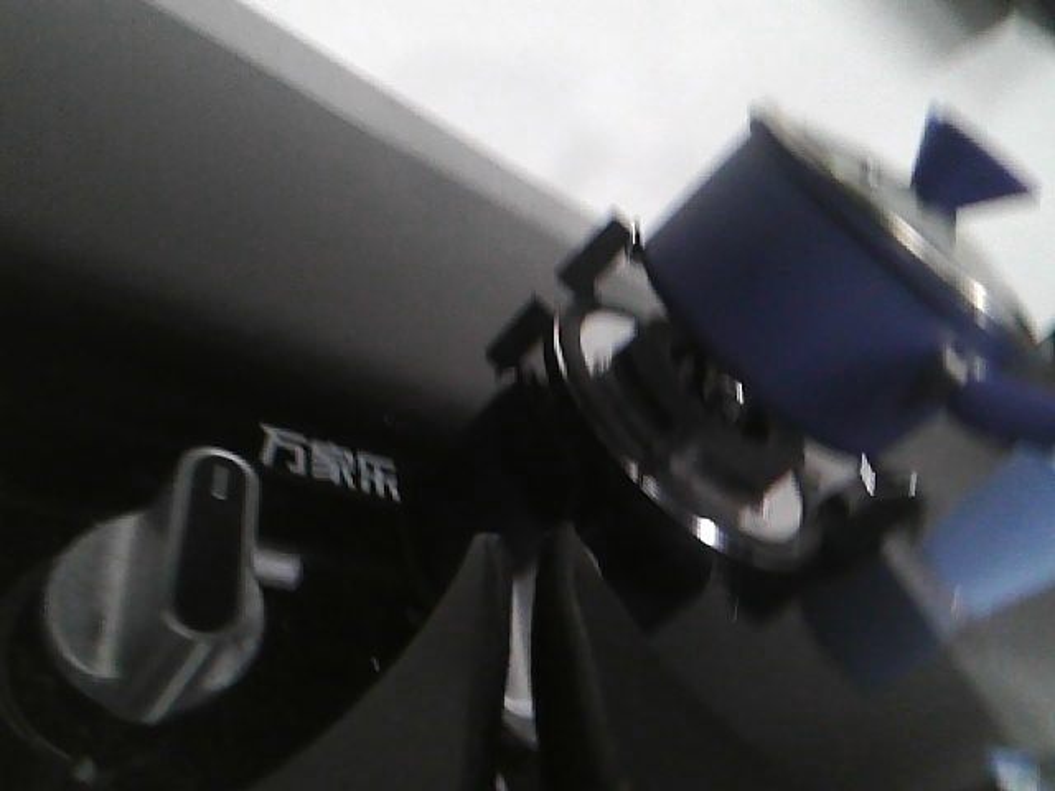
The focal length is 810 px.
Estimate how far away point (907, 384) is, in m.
0.330
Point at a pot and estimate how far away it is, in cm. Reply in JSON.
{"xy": [792, 295], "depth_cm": 33.7}
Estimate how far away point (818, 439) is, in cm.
35.2
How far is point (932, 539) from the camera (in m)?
0.556
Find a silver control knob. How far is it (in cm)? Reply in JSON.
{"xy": [164, 587], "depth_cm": 14.1}
